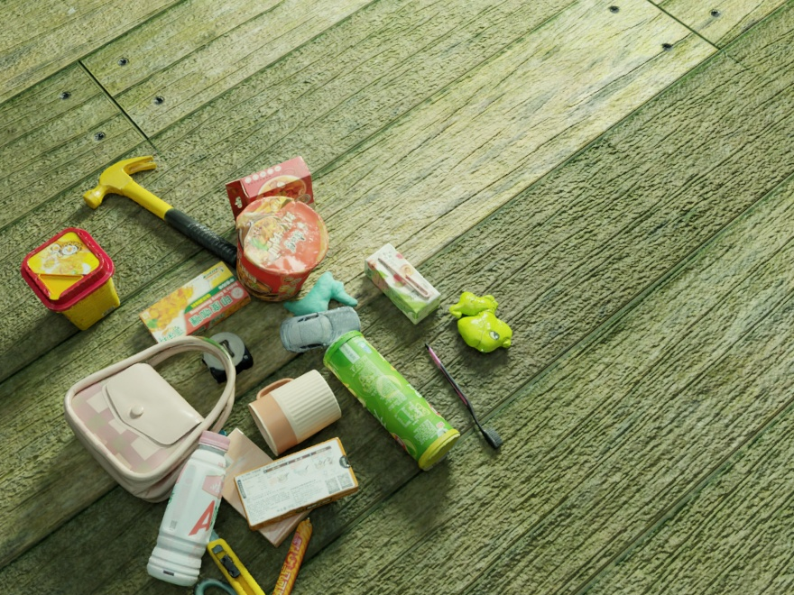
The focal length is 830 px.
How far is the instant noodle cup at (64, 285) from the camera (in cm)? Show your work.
Opposite edges: (46, 241), (101, 318)
Actual span ≈ 14.4 cm
Apparent span = √((101 − 46)² + (318 − 241)²) = 95 px
Distance = focal length × actual span / apparent span = 830 × 14.4 / 95 = 125.8 cm
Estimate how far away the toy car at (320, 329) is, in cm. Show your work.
Opposite edges: (281, 339), (360, 322)
Actual span ≈ 12.0 cm
Apparent span = √((360 − 281)² + (339 − 322)²) = 81 px
Distance = focal length × actual span / apparent span = 830 × 12.0 / 81 = 123.0 cm
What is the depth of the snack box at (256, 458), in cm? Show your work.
Opposite edges: (227, 437), (307, 513)
Actual span ≈ 15.2 cm
Apparent span = √((307 − 227)² + (513 − 437)²) = 110 px
Distance = focal length × actual span / apparent span = 830 × 15.2 / 110 = 114.7 cm
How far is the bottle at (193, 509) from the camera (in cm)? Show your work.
Opposite edges: (213, 431), (169, 582)
Actual span ≈ 20.8 cm
Apparent span = √((213 − 169)² + (582 − 431)²) = 157 px
Distance = focal length × actual span / apparent span = 830 × 20.8 / 157 = 110.0 cm
